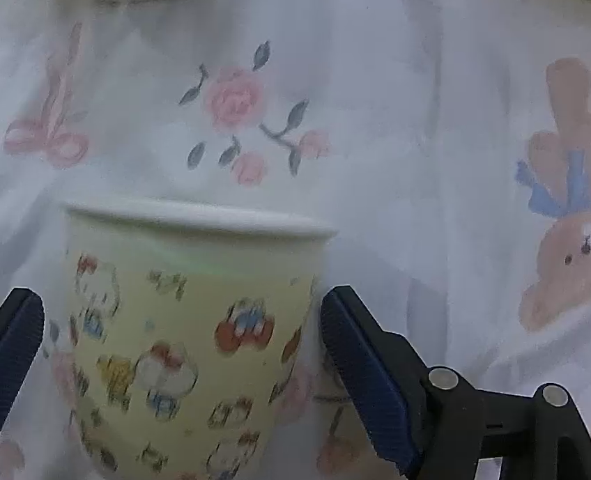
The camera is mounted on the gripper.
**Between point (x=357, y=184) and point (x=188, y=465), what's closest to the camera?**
point (x=188, y=465)

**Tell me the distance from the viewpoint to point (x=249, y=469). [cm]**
approximately 9.9 centimetres

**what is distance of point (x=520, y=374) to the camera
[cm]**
approximately 10.9 centimetres

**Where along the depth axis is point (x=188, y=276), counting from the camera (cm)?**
approximately 7.6 centimetres

